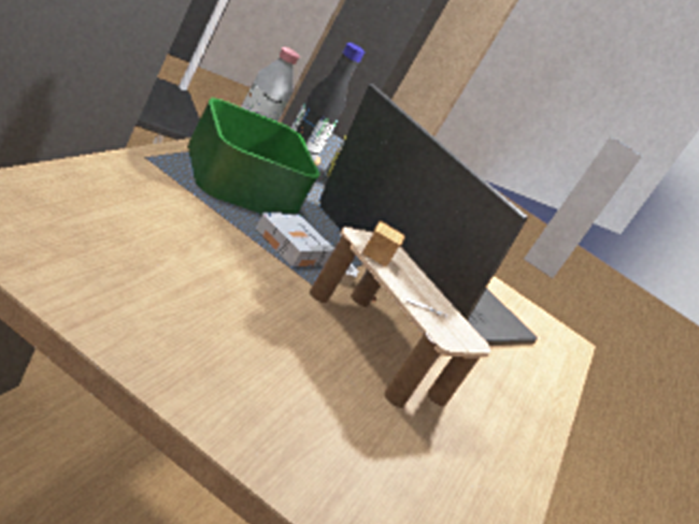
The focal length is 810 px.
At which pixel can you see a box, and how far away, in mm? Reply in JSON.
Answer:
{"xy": [293, 239], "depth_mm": 1065}

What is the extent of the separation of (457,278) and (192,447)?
488 millimetres

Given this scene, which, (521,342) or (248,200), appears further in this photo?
(521,342)

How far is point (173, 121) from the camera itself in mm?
2490

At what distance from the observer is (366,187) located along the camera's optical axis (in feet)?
3.912

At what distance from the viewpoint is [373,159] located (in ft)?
3.867

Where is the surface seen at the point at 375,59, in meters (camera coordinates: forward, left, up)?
(2.657, -0.087, 0.671)

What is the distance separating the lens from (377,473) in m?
0.788

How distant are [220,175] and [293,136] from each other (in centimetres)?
20.5

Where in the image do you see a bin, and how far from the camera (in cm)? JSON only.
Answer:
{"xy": [244, 170], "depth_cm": 110.1}

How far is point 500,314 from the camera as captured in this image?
49.24 inches

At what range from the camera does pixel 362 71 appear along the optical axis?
8.805 feet

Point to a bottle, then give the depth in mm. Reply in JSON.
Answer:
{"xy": [325, 102], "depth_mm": 1266}

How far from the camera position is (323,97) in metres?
1.266

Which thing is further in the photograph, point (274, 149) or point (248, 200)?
point (274, 149)

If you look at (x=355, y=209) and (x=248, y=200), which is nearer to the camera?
(x=248, y=200)

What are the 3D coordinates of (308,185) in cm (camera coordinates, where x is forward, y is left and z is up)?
(114.5, 5.7, 10.9)

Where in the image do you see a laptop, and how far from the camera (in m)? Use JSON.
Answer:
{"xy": [429, 211], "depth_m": 1.102}

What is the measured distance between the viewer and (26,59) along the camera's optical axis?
124.0cm

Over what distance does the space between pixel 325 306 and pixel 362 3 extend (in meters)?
1.850

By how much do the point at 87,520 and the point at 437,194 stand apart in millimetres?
1106
